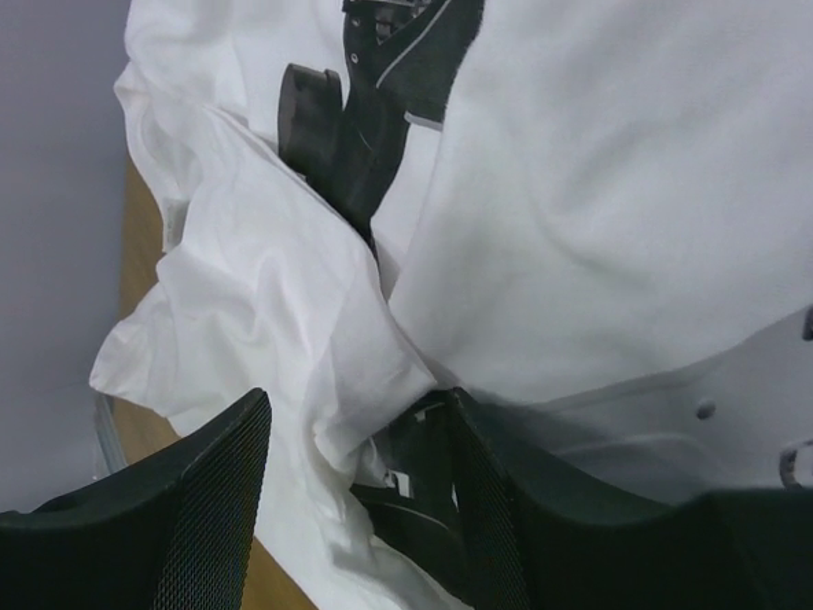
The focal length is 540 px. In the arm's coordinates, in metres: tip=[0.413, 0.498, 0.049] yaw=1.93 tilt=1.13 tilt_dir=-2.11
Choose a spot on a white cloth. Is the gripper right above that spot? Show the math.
White cloth: at (600, 226)
Where the gripper would land: (379, 395)
Offset right in the image ~ 0.058 m
Offset up in the image ~ 0.043 m
Image right, in the arm's axes = (cos(yaw), sin(yaw)) = (cos(1.93), sin(1.93)) = (-0.352, 0.936)
Image up, in the arm's axes = (-sin(yaw), cos(yaw)) = (-0.936, -0.352)
Move = offset right * image right + offset up * image up = 0.058 * (-0.352, 0.936) + 0.043 * (-0.936, -0.352) = (-0.061, 0.039) m
Goal = tip + move = (0.413, 0.498) + (-0.061, 0.039) = (0.352, 0.537) m
Length of the move = sqrt((-0.061)**2 + 0.039**2) = 0.072 m
Lined up (within 0.02 m)? 0.072 >= 0.02, so no
